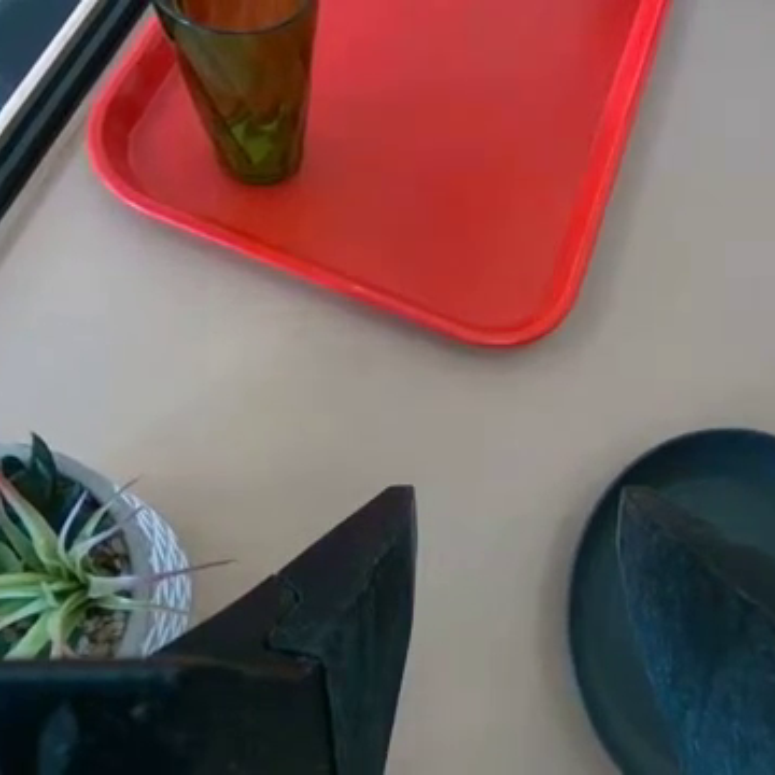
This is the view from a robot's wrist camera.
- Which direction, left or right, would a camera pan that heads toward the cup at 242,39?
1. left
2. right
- 1. left
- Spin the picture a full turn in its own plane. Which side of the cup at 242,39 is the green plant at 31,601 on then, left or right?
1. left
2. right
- 1. left
